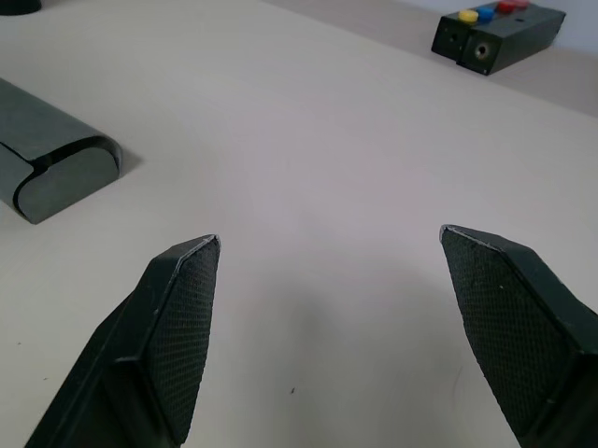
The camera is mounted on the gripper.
- In terms of depth, which comes first from the camera: pixel (306, 381) or pixel (145, 318)?
= pixel (145, 318)
- How far does the camera sit from pixel (462, 270)? I need it in cm. Just the number.
= 9.1
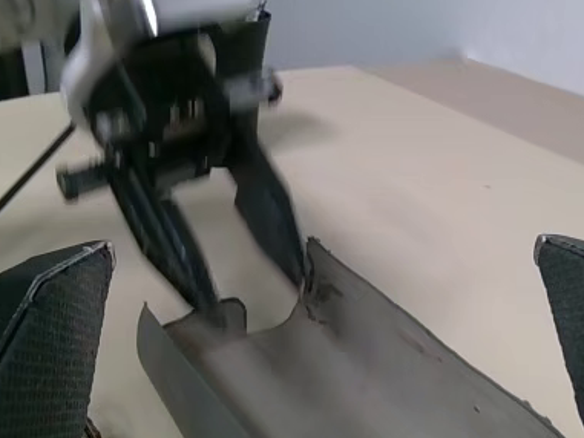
- How far does the camera sit from pixel (66, 92)? I need it in cm. Just the number.
= 23.2
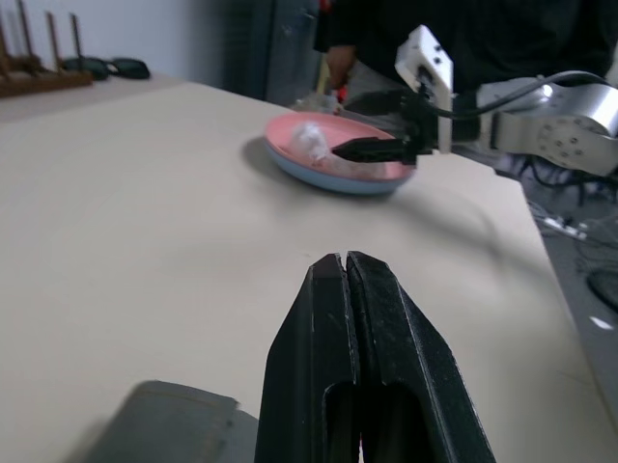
- How far does the camera sit from pixel (351, 80)? I need it in cm. Just the number.
= 86.9
